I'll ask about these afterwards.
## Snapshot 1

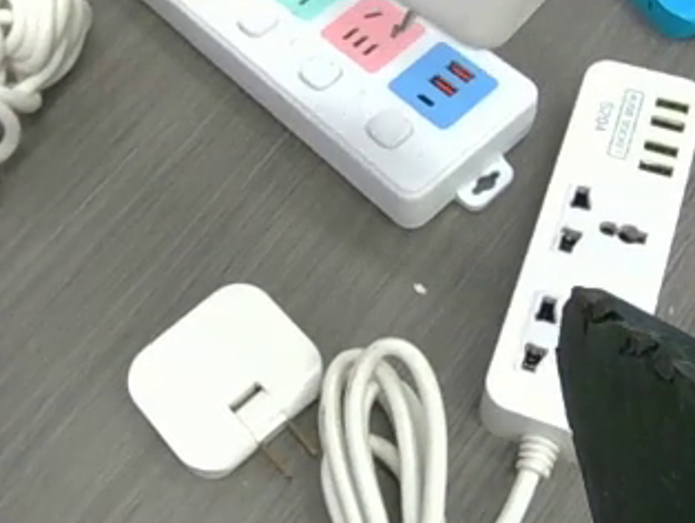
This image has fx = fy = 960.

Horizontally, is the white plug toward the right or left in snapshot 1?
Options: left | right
left

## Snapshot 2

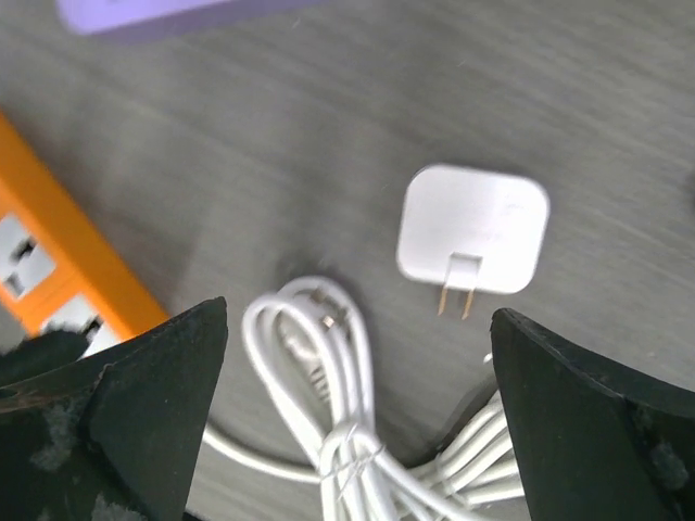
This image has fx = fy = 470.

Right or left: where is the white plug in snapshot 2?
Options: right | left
right

